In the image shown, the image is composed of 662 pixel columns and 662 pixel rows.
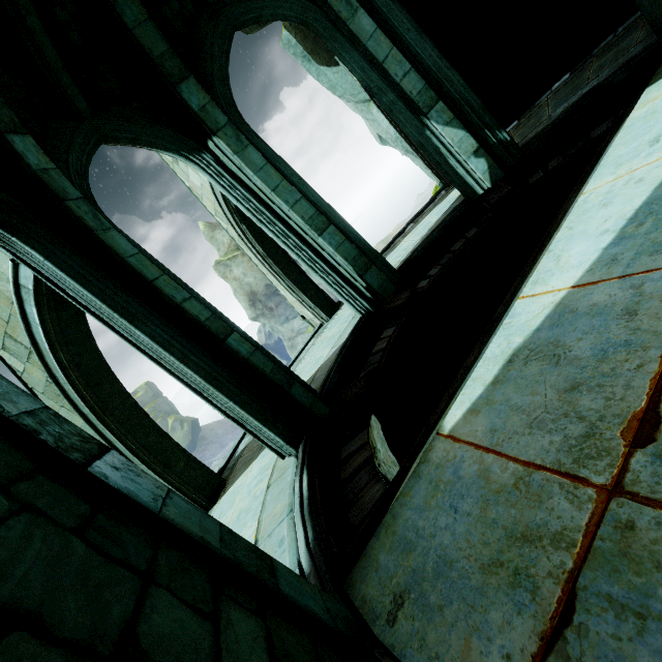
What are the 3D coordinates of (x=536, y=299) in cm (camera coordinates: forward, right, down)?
(310, 193, -30)

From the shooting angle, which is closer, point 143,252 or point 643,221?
point 643,221

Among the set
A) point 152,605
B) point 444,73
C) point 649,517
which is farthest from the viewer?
point 444,73

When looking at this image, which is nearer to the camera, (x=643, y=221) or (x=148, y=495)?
(x=148, y=495)

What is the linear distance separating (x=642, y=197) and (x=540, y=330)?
1.55m

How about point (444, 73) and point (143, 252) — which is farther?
point (444, 73)

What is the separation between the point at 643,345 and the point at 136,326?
498 cm

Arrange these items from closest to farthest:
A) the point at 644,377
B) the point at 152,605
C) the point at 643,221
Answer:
the point at 152,605 → the point at 644,377 → the point at 643,221

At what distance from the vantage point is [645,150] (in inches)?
133

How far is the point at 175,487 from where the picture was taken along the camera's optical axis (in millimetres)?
6230

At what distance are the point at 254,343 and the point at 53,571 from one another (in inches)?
180

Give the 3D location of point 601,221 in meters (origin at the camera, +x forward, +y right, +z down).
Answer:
(3.14, 2.57, -1.04)

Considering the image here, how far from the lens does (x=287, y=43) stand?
31.0ft

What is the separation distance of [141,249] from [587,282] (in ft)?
18.6

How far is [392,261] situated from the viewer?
9.16 meters

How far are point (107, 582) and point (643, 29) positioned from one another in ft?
33.2

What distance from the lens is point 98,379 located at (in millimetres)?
5660

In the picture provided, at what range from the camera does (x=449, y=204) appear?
27.9ft

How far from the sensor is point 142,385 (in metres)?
68.8

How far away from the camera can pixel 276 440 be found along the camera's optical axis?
15.9 feet

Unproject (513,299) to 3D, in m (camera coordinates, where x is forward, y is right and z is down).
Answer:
(3.72, 2.05, -0.35)

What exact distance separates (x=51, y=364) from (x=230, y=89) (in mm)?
5932

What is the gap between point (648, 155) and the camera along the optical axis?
3.29 meters
